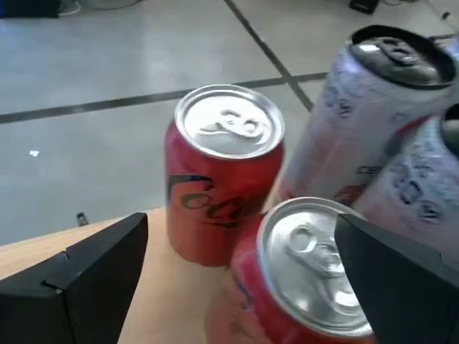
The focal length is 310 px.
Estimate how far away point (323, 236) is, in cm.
12.0
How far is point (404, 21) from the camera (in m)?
2.93
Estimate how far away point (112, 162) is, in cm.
152.7
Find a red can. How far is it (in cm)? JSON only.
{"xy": [227, 128], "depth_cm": 15.1}
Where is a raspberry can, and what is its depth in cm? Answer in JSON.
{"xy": [390, 80], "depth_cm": 14.0}
